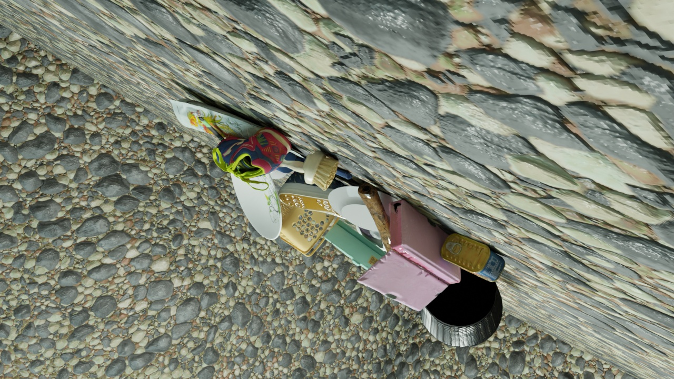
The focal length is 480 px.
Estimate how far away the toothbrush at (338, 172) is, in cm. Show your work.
Edges: (295, 158), (352, 177)
Actual size across the view ≈ 11.8 cm
Size in the image = √((352 - 295)² + (177 - 158)²) = 60 px
Depth = focal length · actual size / size in the image = 480 · 11.8 / 60 = 94.4 cm
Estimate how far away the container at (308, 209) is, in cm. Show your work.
Edges: (328, 189), (290, 245)
Actual size across the view ≈ 16.3 cm
Size in the image = √((328 - 290)² + (245 - 189)²) = 68 px
Depth = focal length · actual size / size in the image = 480 · 16.3 / 68 = 115.1 cm
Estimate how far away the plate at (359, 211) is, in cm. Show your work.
Edges: (340, 187), (388, 211)
Actual size across the view ≈ 10.5 cm
Size in the image = √((388 - 340)² + (211 - 187)²) = 54 px
Depth = focal length · actual size / size in the image = 480 · 10.5 / 54 = 93.3 cm
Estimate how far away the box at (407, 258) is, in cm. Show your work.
Edges: (394, 201), (420, 310)
Actual size across the view ≈ 20.6 cm
Size in the image = √((420 - 394)² + (310 - 201)²) = 112 px
Depth = focal length · actual size / size in the image = 480 · 20.6 / 112 = 88.3 cm
